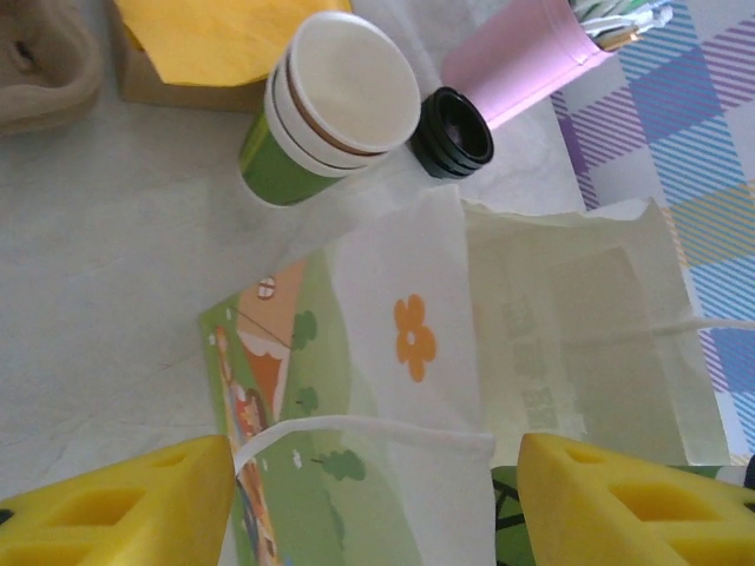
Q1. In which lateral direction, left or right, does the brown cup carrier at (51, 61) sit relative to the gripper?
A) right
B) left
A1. B) left

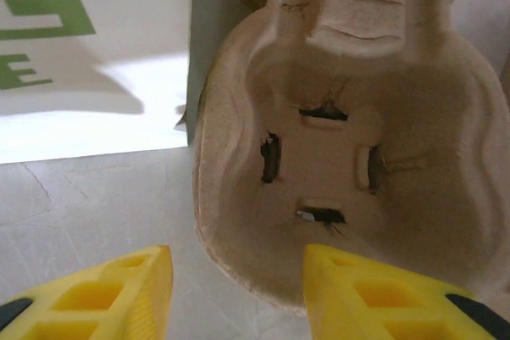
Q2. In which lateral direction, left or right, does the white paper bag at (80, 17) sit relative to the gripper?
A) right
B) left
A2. B) left

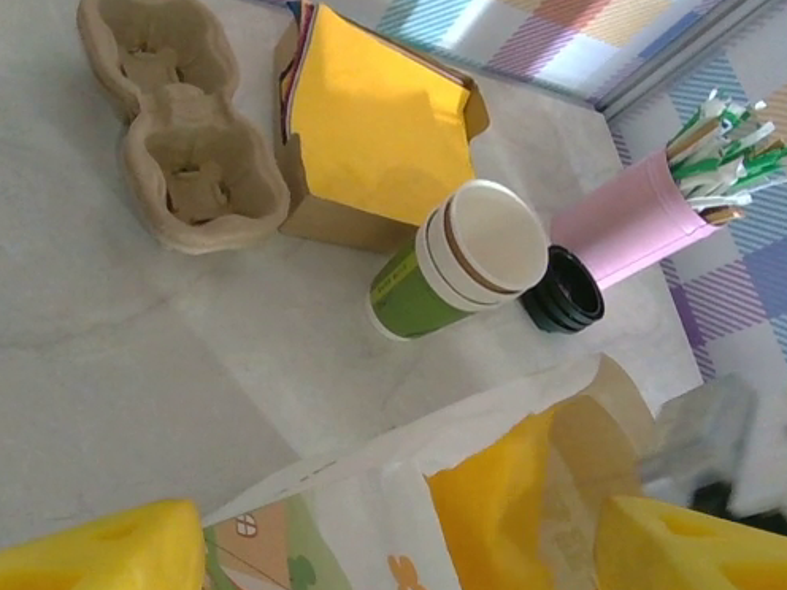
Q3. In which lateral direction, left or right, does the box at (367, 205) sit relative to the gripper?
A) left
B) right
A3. A) left

